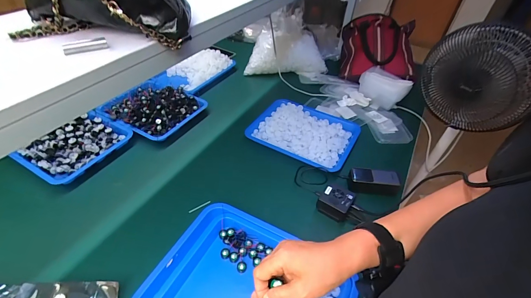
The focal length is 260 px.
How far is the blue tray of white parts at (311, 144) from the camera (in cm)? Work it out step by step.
Edges: (253, 120), (349, 154)
Real size ≈ 34.1 cm
Size in pixels = √((349 - 253)² + (154 - 120)²) = 102 px
Depth = focal length × real size / size in pixels = 260 × 34.1 / 102 = 86.9 cm
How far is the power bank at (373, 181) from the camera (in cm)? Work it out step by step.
Edges: (347, 179), (400, 184)
Real size ≈ 14.6 cm
Size in pixels = √((400 - 347)² + (184 - 179)²) = 53 px
Depth = focal length × real size / size in pixels = 260 × 14.6 / 53 = 71.6 cm
